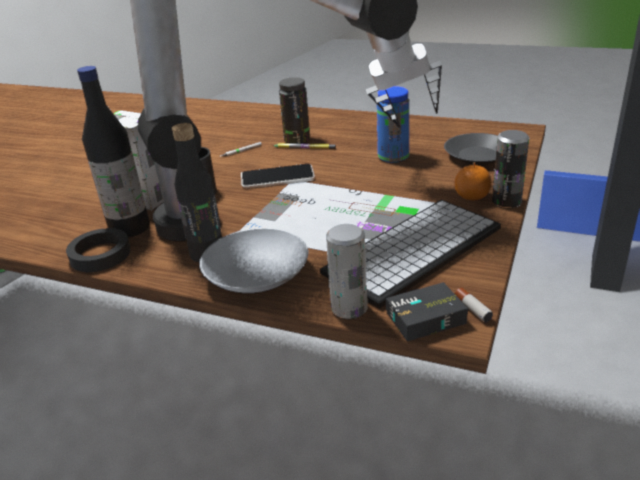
quick q: the bottle at pixel 111,160 under 0.61m from the cam? Return a boolean.

false

Seen from the camera, which is farther off, the can at pixel 510,168 or the jar at pixel 389,130?

the jar

Report the depth value at the surface at 481,80.

4.43m

Which is the more faraway one, the surface at 284,257 or the surface at 70,299?

the surface at 70,299

Let me know the depth of the surface at 211,321.

2.35m

Let me know the depth of the surface at 72,318.

2.42m

